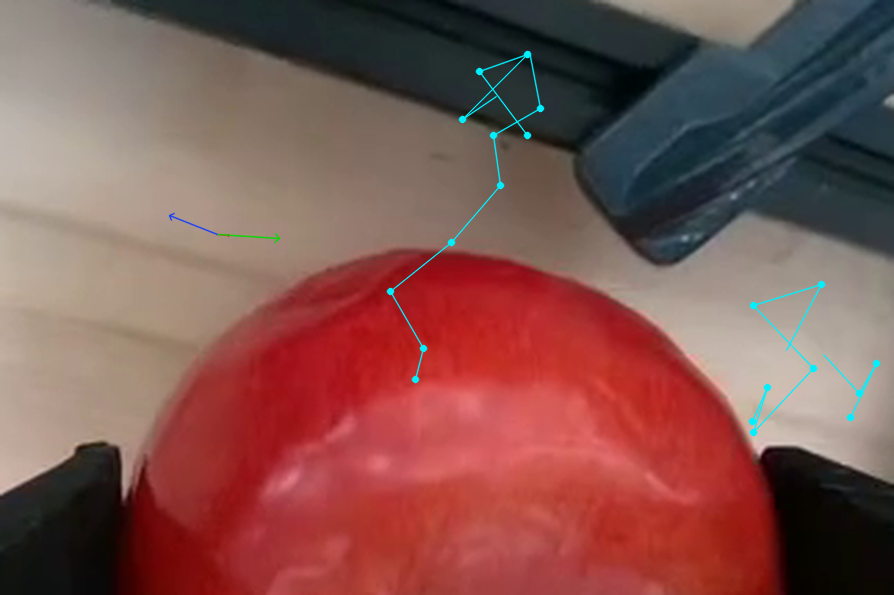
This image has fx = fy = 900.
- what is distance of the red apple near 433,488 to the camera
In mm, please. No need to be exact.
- about 80mm
